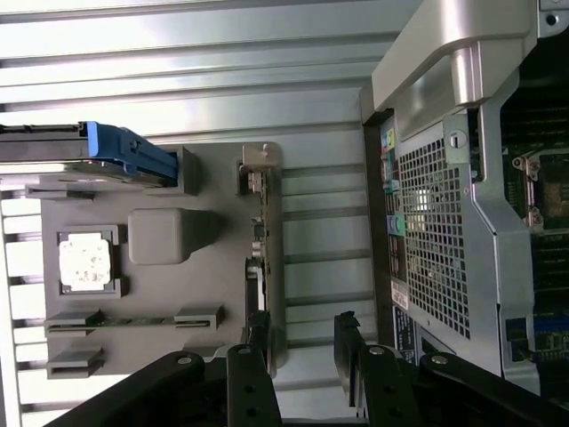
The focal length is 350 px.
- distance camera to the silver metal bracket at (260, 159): 19.8 cm.
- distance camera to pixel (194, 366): 9.7 cm.
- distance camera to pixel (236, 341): 32.1 cm.
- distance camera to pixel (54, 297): 31.3 cm.
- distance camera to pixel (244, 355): 10.2 cm.
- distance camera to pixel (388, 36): 32.3 cm.
